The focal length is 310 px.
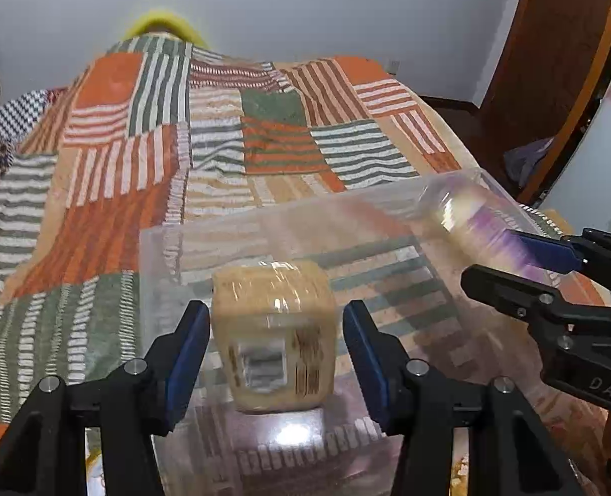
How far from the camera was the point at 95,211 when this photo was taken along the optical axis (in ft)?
1.069

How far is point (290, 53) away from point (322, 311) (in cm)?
156.3

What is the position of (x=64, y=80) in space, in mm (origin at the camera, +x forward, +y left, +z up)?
(944, 1105, 767)

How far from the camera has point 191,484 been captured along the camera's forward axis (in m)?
0.131

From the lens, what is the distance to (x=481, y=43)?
4.994 ft

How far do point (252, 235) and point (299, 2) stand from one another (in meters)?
1.456

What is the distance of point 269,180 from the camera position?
1.263 ft

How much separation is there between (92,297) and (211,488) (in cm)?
16.1

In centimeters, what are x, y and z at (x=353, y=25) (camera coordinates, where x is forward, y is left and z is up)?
(127.8, -27.6, 113.4)

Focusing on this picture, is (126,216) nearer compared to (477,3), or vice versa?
(126,216)

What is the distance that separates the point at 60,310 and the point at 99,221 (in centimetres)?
14.8

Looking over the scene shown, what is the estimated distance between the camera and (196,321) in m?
0.100

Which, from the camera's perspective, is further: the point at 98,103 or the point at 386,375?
the point at 98,103

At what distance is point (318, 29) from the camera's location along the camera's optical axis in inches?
49.23

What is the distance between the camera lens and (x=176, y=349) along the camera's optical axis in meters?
0.085

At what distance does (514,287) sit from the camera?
0.118m

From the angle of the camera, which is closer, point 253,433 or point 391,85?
point 253,433
